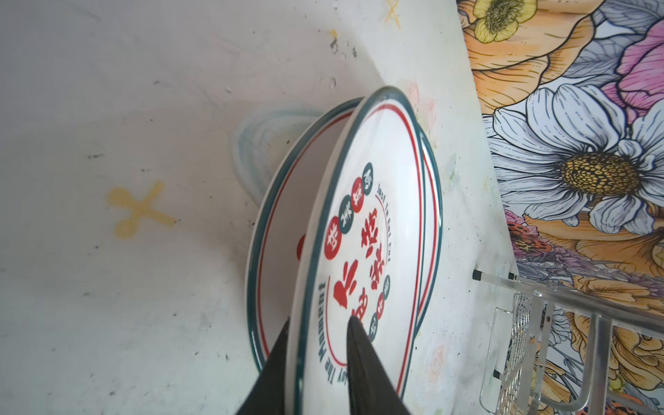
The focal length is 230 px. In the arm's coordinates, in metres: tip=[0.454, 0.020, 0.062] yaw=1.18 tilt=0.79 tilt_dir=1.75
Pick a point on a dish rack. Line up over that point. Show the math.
Dish rack: pixel (538, 297)
Where the gripper would land: (318, 332)
Offset right in the image ≈ 0.390 m
Offset up in the image ≈ -0.099 m, after correcting for the viewing angle (in raw pixels, the point is above the landing spot)
Image right, in the arm's axes = (cos(yaw), sin(yaw)) = (cos(1.18), sin(1.18)) = (0.381, 0.925)
Image up, in the arm's axes = (-sin(yaw), cos(yaw)) = (-0.925, 0.381)
Move = offset right × image right + offset up × image up = 0.390 × (0.381, 0.925) + (-0.099) × (-0.925, 0.381) = (0.240, 0.323) m
Goal = tip + move = (0.454, 0.020) + (0.240, 0.323) = (0.694, 0.343) m
Length of the move = √(0.240² + 0.323²) = 0.402 m
Lined up before the move (within 0.02 m)? 0.402 ≥ 0.02, so no
